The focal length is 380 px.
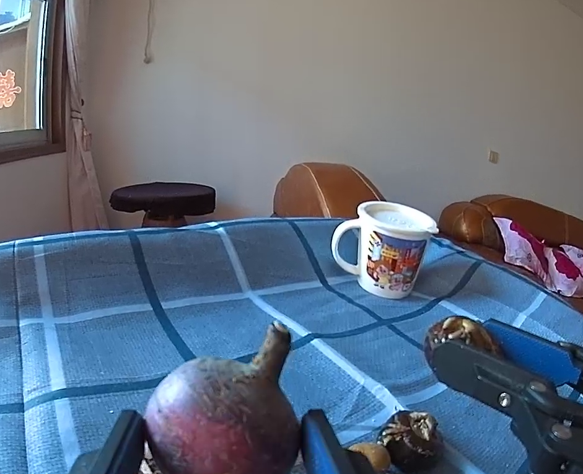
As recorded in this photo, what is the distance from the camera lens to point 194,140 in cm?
239.5

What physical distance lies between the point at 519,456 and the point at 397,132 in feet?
8.320

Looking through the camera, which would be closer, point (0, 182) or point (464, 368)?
point (464, 368)

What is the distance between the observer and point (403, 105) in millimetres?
2467

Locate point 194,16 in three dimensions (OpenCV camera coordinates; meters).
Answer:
(-0.549, -1.513, 2.178)

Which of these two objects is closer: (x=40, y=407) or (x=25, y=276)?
(x=40, y=407)

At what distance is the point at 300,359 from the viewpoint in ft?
0.968

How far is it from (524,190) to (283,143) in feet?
6.565

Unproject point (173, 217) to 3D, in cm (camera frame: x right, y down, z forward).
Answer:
(-63.2, -12.0, 200.0)

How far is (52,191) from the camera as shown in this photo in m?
1.893

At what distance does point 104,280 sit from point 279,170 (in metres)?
2.228

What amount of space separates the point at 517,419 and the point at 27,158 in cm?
212.6

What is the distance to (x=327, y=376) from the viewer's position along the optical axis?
0.277 meters

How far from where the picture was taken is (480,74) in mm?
2443

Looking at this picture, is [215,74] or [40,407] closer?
[40,407]

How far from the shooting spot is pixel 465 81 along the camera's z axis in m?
2.449

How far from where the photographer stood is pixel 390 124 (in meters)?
2.499

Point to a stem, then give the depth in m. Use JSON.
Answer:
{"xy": [272, 352], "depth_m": 0.111}
